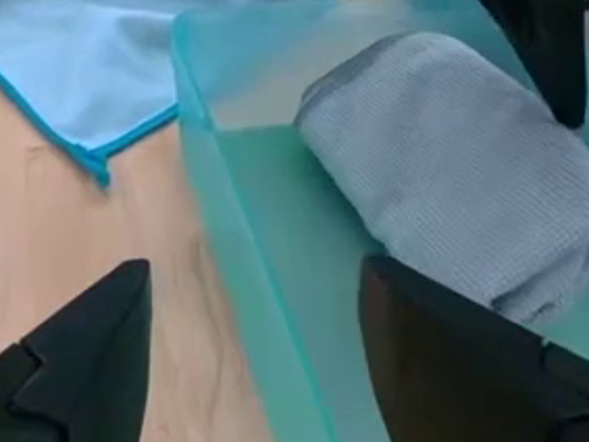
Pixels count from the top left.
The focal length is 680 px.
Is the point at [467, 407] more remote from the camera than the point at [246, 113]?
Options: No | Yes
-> No
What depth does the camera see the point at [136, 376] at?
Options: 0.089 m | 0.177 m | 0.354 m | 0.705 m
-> 0.089 m
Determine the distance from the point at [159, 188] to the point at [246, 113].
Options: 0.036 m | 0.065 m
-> 0.065 m
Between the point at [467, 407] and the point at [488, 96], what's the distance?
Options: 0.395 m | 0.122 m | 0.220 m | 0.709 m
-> 0.220 m
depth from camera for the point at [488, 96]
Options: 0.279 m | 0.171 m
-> 0.279 m
